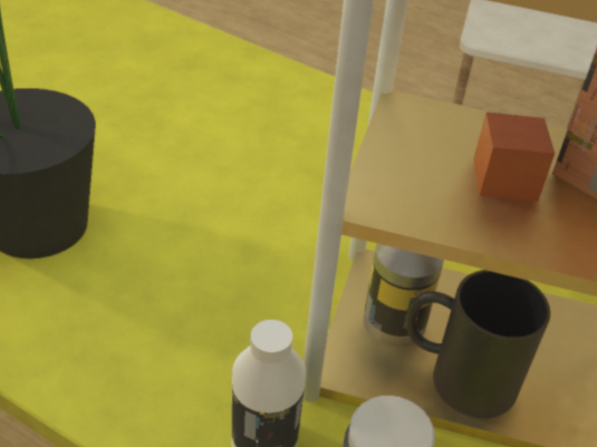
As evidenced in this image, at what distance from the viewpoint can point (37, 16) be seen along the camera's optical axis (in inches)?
45.72

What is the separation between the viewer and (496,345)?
606 mm

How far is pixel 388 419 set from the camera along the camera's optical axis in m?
0.567

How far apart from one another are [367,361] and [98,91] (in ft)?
1.772

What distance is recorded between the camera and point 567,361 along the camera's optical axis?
2.369 feet

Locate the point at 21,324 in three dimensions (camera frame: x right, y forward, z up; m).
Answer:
(-0.253, 0.735, -0.093)

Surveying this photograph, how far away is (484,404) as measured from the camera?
2.152 ft

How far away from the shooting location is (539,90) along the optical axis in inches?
107.26

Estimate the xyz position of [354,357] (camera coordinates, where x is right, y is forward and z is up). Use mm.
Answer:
(51, 712, -122)

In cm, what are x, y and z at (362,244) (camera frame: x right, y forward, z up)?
(6.6, 80.7, -2.2)

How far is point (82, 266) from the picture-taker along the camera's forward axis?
0.794m

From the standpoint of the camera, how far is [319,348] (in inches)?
25.21

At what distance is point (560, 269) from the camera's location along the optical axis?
0.531 metres

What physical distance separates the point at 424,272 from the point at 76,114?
372 millimetres
